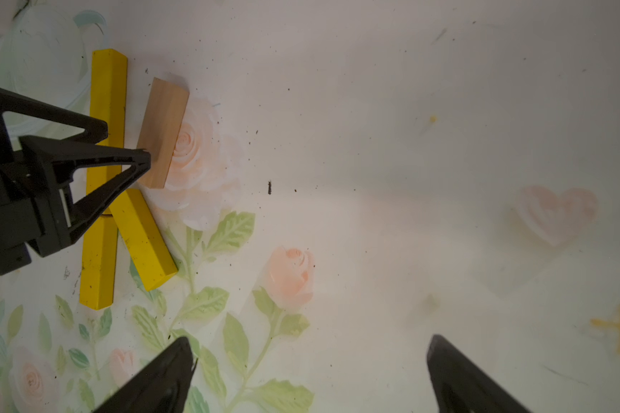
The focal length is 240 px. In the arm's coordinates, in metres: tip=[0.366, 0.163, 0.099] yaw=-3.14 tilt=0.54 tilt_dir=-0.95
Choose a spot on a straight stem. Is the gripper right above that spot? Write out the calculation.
Straight stem: pixel (99, 263)
Where the gripper would land: (350, 275)
Offset right in the image: about -0.255 m
Offset up in the image: about -0.009 m (as if seen from straight overhead; perspective puts the point's pixel above the landing spot)
Image right, in the arm's axes = (cos(yaw), sin(yaw)) = (cos(-3.14), sin(-3.14)) = (-1.000, -0.002)
Image up, in the arm's axes = (-sin(yaw), cos(yaw)) = (0.002, -1.000)
Move = offset right * image right + offset up * image up = -0.255 * (-1.000, -0.002) + (-0.009) * (0.002, -1.000) = (0.255, 0.010) m
Goal = tip + move = (0.366, 0.163) + (0.255, 0.010) = (0.621, 0.173) m
Length of the move = sqrt(0.255^2 + 0.010^2) = 0.255 m
Lined up (within 0.02 m)? 0.255 >= 0.02, so no
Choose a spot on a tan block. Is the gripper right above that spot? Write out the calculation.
Tan block: pixel (163, 132)
Where the gripper would land: (350, 275)
Offset right in the image: about -0.177 m
Offset up in the image: about 0.111 m
Image right, in the arm's axes = (cos(yaw), sin(yaw)) = (cos(-3.14), sin(-3.14)) = (-1.000, -0.002)
Image up, in the arm's axes = (-sin(yaw), cos(yaw)) = (0.002, -1.000)
Move = offset right * image right + offset up * image up = -0.177 * (-1.000, -0.002) + 0.111 * (0.002, -1.000) = (0.177, -0.111) m
Goal = tip + move = (0.366, 0.163) + (0.177, -0.111) = (0.543, 0.052) m
Length of the move = sqrt(0.177^2 + (-0.111)^2) = 0.209 m
Lined up (within 0.02 m)? 0.209 >= 0.02, so no
